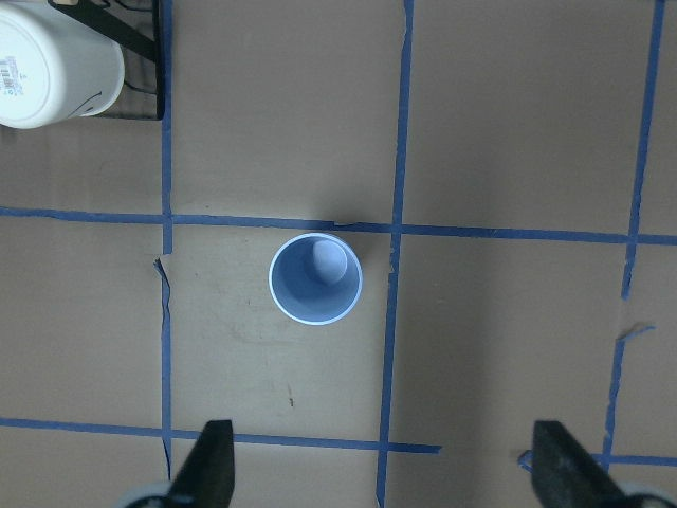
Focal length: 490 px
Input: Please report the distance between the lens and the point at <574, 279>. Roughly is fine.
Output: roughly 51 cm
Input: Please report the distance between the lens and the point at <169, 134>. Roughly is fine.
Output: roughly 51 cm
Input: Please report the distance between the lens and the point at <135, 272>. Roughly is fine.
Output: roughly 53 cm
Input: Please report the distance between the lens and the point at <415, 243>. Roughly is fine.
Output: roughly 51 cm
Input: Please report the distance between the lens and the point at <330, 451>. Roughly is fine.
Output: roughly 54 cm
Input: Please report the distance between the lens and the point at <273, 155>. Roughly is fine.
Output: roughly 51 cm
